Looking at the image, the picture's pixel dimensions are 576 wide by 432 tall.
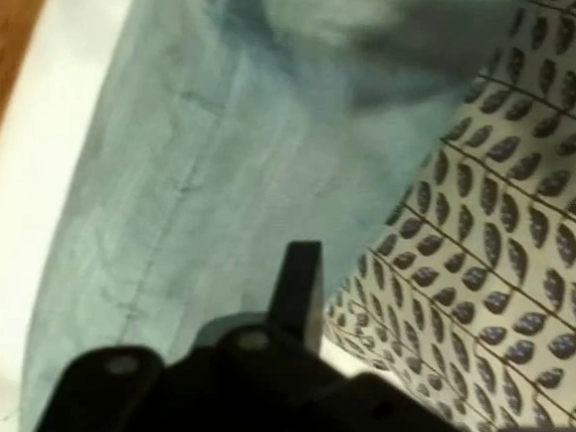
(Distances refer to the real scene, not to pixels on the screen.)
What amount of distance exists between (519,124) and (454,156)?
0.048 meters

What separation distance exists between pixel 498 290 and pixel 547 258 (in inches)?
1.36

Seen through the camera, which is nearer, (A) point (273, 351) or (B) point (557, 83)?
(A) point (273, 351)

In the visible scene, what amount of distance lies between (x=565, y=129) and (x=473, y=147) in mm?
62

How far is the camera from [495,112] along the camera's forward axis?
15.00 inches

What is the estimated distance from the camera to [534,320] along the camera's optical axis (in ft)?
1.131

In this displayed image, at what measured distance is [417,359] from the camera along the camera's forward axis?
17.28 inches

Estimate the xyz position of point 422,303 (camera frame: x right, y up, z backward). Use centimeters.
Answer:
(7.8, -5.0, -41.8)

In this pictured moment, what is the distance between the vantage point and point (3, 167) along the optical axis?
2.143 ft

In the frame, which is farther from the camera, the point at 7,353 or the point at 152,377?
the point at 7,353

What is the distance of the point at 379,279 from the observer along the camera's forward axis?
0.457 meters

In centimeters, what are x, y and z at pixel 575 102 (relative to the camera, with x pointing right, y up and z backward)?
(13.8, 5.5, -33.7)

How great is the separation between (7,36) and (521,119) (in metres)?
1.023

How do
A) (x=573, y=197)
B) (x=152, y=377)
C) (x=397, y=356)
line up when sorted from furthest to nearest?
(x=397, y=356), (x=573, y=197), (x=152, y=377)

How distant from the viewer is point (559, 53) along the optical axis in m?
0.352

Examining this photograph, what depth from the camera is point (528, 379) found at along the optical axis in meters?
0.351

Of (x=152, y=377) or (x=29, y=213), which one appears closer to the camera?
(x=152, y=377)

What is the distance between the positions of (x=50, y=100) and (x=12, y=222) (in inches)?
4.53

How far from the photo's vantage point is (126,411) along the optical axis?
0.332 ft

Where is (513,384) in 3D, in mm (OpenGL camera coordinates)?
(114, -85, -361)

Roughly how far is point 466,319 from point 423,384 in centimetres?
7.9

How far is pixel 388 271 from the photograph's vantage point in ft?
1.466

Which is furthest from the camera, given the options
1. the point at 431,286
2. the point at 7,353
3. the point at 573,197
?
the point at 7,353
